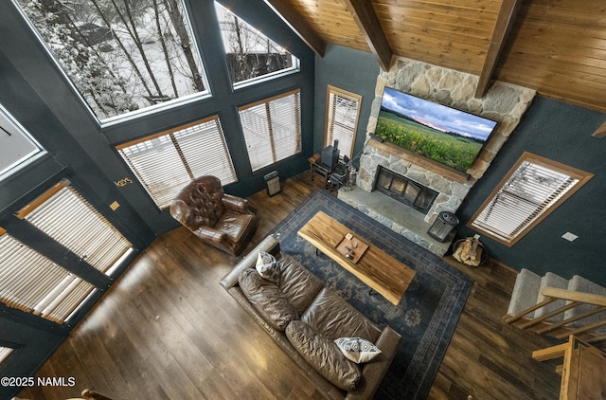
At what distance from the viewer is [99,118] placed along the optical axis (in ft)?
11.1

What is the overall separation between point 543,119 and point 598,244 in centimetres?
192

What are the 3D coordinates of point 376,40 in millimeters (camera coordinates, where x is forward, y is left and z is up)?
(3242, -982, 2135)

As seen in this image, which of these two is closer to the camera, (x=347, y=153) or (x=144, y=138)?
(x=144, y=138)

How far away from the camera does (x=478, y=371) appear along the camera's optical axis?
3.25 m

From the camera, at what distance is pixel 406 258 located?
177 inches

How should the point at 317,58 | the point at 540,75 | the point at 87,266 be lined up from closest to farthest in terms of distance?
the point at 540,75
the point at 87,266
the point at 317,58

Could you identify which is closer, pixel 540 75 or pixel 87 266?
pixel 540 75

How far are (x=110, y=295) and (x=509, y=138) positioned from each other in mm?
6621

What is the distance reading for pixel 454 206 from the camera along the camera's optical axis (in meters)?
4.33

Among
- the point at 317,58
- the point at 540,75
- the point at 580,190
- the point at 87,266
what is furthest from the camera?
the point at 317,58

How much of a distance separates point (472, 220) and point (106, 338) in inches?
246

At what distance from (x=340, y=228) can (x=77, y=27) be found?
443cm

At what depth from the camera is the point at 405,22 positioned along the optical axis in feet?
9.23

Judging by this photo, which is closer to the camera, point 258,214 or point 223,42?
point 223,42

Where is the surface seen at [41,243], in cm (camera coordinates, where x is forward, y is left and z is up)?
(309, 334, -55)

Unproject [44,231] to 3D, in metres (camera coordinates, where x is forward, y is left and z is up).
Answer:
(3.09, 3.30, -0.40)

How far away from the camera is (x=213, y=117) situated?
4156 mm

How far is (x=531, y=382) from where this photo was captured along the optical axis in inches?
124

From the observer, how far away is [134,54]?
336 cm

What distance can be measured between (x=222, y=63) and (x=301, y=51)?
156 cm

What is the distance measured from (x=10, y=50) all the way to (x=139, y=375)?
403 cm

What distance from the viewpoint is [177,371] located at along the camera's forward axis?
10.8ft
